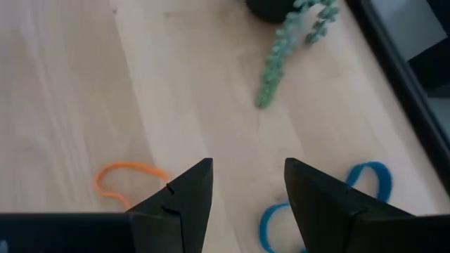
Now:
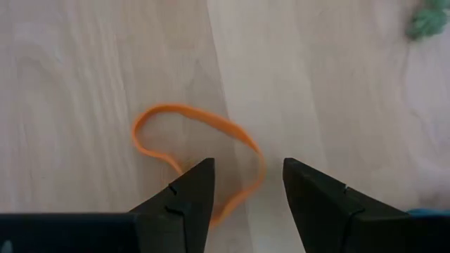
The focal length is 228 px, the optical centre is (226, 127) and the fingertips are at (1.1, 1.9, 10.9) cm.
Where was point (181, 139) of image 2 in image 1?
[127, 185]
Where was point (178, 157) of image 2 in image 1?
[127, 196]
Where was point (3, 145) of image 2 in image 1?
[4, 200]
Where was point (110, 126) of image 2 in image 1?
[81, 180]
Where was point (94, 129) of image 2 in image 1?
[70, 183]
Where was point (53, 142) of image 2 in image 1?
[41, 194]
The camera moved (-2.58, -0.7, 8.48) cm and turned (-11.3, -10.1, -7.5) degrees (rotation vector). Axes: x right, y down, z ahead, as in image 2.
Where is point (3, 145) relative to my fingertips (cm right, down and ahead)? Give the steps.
Same point in image 1: (4, 200)
Lens distortion: small
With the camera's turn undone = (4, 200) rotated by (11.3, 10.1, 7.5) degrees = (73, 124)
Shift in x = 73 - 3 = 70 px
Pixels from centre = 73 - 226 = -153 px
Depth = (focal length · move right - pixels from centre · move ahead) / shift = (228 · (-2.58) - (-153) · 8.48) / 70 = (-588.24 - (-1297.44)) / 70 = 709.2 / 70 = 10.1 cm
Right of the camera = (x - centre x) · depth / focal length = (3 - 226) · 10.1 / 228 = -9.9 cm
Down from the camera = (y - centre y) · depth / focal length = (145 - 127) · 10.1 / 228 = 0.8 cm
From the fingertips = (right, down, depth) - fingertips = (-9.9, 0.8, 10.1) - (1.1, 1.9, 10.9) = (-11.0, -1.1, -0.8) cm
Between the fingers? no
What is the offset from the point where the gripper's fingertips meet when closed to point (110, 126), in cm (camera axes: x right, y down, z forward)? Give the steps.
Same point in image 1: (81, 180)
Lens distortion: small, but there's too little parallax to triangulate reliably
Depth by eye ≈ 10.4 cm
Right of the camera = (x - centre x) · depth / focal length = (110 - 226) · 10.4 / 228 = -5.3 cm
Down from the camera = (y - centre y) · depth / focal length = (126 - 127) · 10.4 / 228 = 0.0 cm
From the fingertips = (right, down, depth) - fingertips = (-5.3, 0.0, 10.4) - (1.1, 1.9, 10.9) = (-6.4, -1.9, -0.5) cm
Between the fingers? no
